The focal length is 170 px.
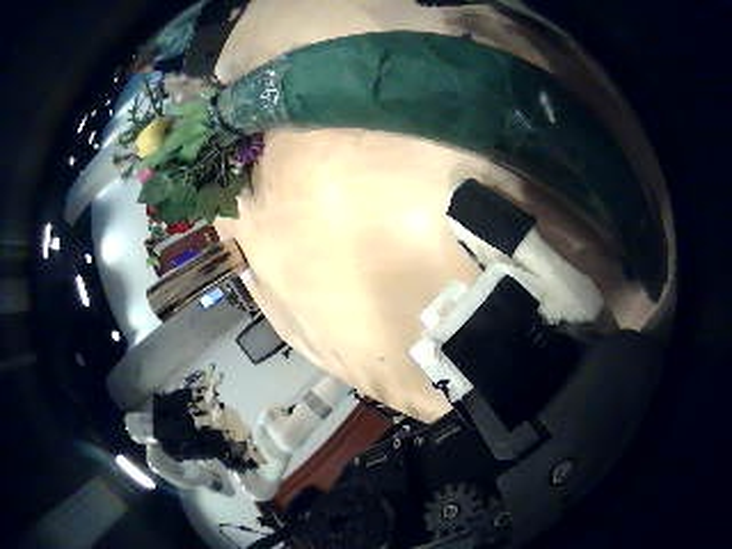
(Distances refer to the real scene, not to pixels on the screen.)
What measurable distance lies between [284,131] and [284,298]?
0.291 m

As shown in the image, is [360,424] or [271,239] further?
[360,424]

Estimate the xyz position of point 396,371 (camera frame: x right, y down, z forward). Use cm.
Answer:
(4.5, 12.8, 19.7)

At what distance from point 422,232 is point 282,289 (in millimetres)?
287

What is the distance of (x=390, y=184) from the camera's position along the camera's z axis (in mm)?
90

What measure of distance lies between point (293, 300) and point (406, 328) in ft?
0.726

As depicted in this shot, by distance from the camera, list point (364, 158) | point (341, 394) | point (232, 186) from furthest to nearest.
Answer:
point (341, 394), point (232, 186), point (364, 158)

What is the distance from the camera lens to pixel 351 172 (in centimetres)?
10.0

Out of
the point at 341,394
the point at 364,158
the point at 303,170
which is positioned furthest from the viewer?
the point at 341,394

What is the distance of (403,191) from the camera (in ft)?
0.285

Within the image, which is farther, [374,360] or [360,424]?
[360,424]

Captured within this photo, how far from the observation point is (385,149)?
0.262 feet

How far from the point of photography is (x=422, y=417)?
0.239 meters

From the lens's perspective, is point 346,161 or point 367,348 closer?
point 346,161

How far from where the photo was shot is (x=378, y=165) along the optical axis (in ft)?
0.287

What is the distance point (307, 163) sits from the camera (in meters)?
0.117

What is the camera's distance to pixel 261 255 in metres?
0.291

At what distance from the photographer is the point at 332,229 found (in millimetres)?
138

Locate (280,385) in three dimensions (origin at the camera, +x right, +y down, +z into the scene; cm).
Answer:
(-96.0, 136.8, 170.4)

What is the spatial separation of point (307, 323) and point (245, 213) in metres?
0.228

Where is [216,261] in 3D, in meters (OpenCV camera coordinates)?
(-0.357, -0.020, 0.349)

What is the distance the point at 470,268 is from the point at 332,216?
10.1cm
